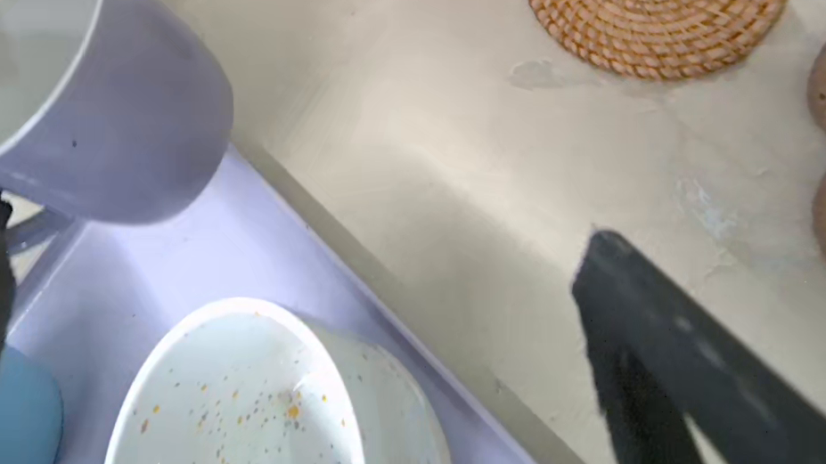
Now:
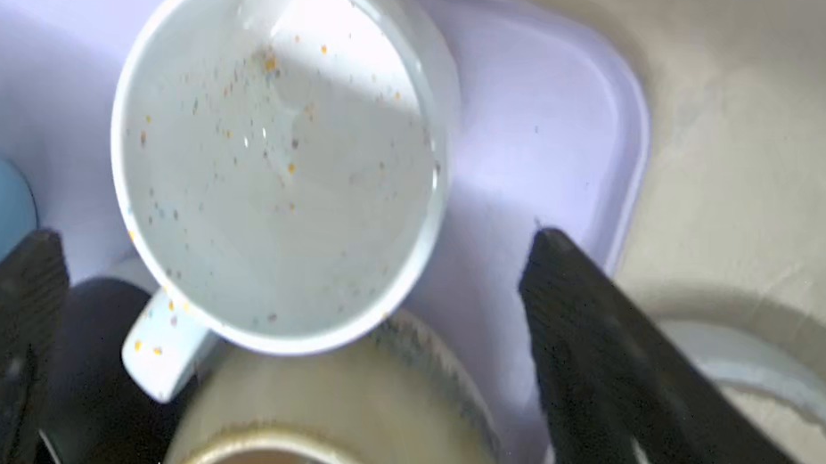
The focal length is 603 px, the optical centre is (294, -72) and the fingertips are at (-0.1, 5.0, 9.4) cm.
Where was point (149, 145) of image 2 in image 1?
[147, 434]
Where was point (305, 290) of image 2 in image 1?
out of view
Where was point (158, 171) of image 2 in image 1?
[146, 462]
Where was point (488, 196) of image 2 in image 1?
out of view
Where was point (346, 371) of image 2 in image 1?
out of view
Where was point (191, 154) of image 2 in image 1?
[183, 463]
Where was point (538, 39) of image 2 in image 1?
out of view
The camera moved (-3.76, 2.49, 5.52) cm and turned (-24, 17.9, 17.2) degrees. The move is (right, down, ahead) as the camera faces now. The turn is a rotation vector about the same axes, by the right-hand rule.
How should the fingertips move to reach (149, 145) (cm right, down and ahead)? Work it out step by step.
In image 1: (147, 434)
Lens distortion: small, but non-square pixels can throw off triangulation
Estimated depth ~ 17.2 cm
Right of the camera ~ -4.1 cm
Down from the camera ~ 5.8 cm
From the fingertips = (right, down, depth) - fingertips = (-4.1, 5.8, 17.2) - (-0.1, 5.0, 9.4) = (-4.0, 0.8, 7.8) cm
Would the fingertips close on that exact spot? no
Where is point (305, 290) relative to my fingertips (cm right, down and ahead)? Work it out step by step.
In image 1: out of view, so can't triangulate
Estimated depth ~ 16.0 cm
Right of the camera ~ 0.3 cm
Down from the camera ~ 9.0 cm
From the fingertips = (right, down, depth) - fingertips = (0.3, 9.0, 16.0) - (-0.1, 5.0, 9.4) = (0.4, 4.0, 6.6) cm
Would the fingertips close on that exact spot? no
